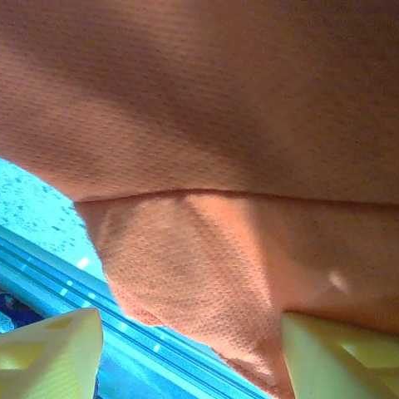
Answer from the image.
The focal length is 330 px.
Q: So is the spot at <328, 365> further from the camera than 40 mm, would you say?
A: Yes.
Q: Is the spot at <358, 254> less than 30 mm out from the lens?
A: No.
Q: Determine whether the spot at <153, 356> is located at a distance greater than 80 mm from the camera.
A: Yes.
